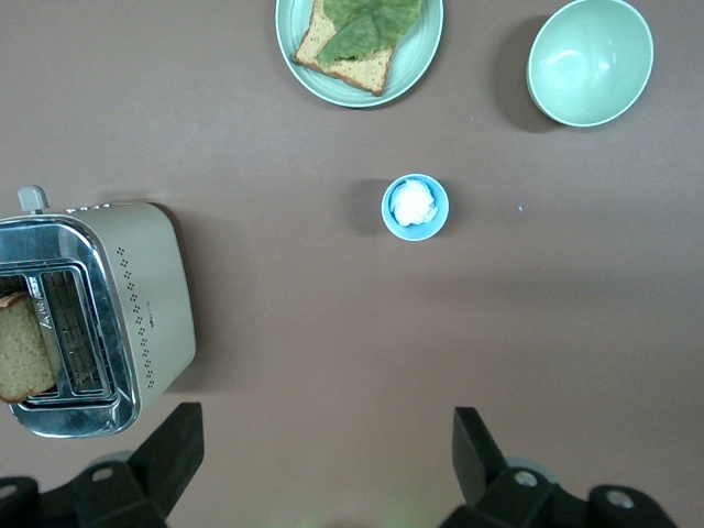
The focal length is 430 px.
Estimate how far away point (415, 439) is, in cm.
65.5
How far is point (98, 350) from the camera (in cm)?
45.9
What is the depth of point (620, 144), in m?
0.539
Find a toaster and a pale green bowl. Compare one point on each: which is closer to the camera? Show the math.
Toaster: at (94, 314), depth: about 44.6 cm
Pale green bowl: at (589, 61), depth: about 50.9 cm
Comparison: 44.6 < 50.9
Closer: toaster
